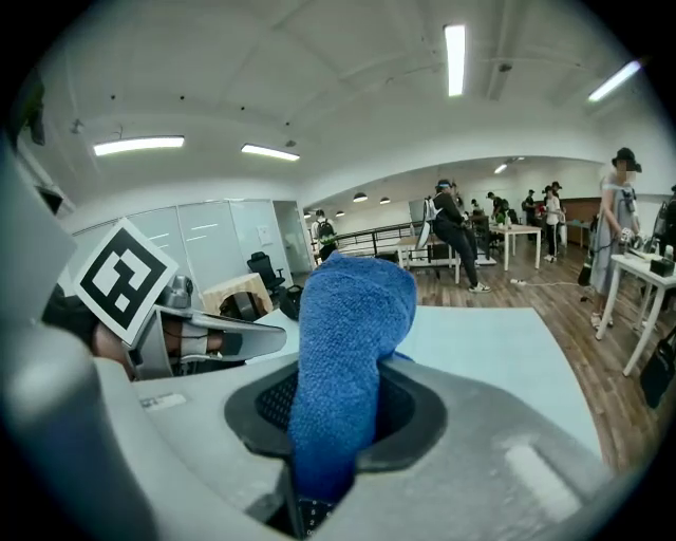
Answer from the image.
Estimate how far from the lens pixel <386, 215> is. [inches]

~224.5 inches.

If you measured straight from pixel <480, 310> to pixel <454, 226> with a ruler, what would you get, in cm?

~187.1 centimetres.

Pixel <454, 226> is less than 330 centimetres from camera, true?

Yes.

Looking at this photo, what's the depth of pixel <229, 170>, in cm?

~273.2 centimetres.

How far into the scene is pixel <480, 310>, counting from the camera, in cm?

~46.7 centimetres.

